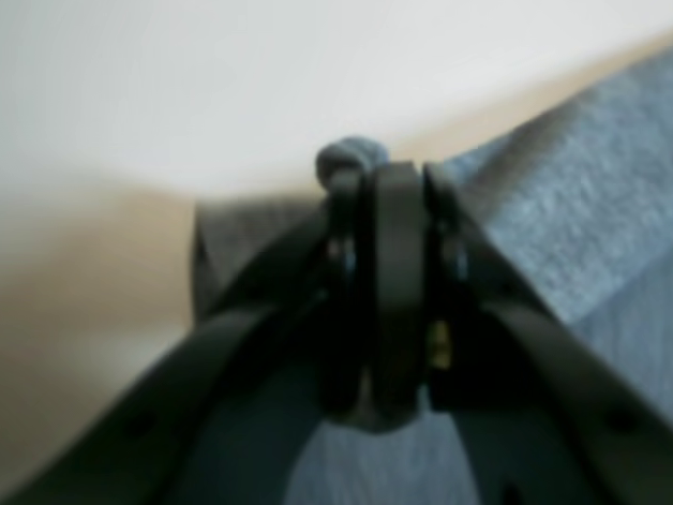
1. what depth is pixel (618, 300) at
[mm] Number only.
182
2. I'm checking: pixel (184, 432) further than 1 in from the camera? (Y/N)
Y
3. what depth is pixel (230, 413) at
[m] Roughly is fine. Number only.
0.07
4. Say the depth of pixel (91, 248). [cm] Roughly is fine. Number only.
21
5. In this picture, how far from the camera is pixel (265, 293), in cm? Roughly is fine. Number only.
9
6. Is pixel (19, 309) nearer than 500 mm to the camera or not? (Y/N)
Y
